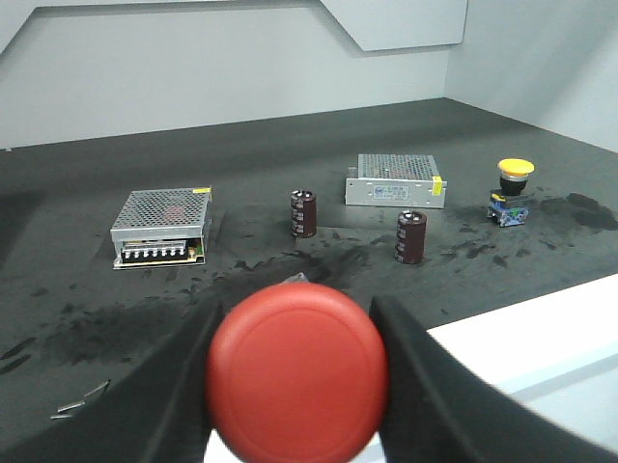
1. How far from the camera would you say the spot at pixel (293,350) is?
Roughly 9.6 centimeters from the viewpoint.
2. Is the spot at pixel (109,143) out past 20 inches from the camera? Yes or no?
yes
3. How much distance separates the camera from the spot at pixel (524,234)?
56.5 centimeters or so.
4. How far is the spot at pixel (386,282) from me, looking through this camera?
48.2 centimeters.
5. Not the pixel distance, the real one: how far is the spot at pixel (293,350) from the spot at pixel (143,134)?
Best guess: 93.0 centimeters.
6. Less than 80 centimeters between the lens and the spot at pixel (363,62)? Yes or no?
no
